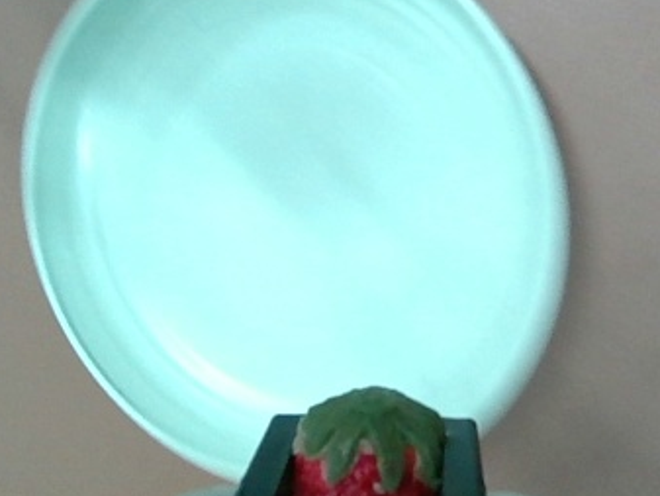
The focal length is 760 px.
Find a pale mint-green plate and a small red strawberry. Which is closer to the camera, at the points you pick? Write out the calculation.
Pale mint-green plate: pixel (292, 185), depth ~ 27.6 cm
Small red strawberry: pixel (367, 444), depth ~ 13.5 cm
Comparison: 13.5 < 27.6
Answer: small red strawberry
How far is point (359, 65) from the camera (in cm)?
26.1
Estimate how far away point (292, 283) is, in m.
0.28
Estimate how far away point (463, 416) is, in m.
0.25
